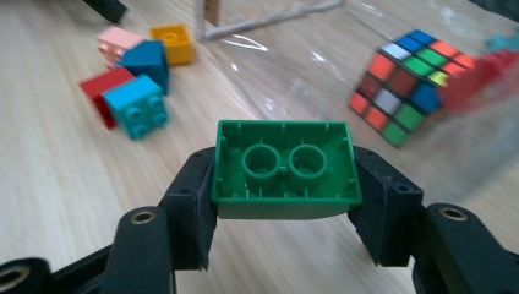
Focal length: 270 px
1. Distance, the pink brick at pixel column 118, row 42 to the cyan brick at pixel column 135, row 103?
2.8 inches
2. would the colour cube at pixel column 405, row 90 be more than 5.1 inches across
no
3. what is distance of the cyan brick at pixel column 135, row 103 to the camera
6.7 inches
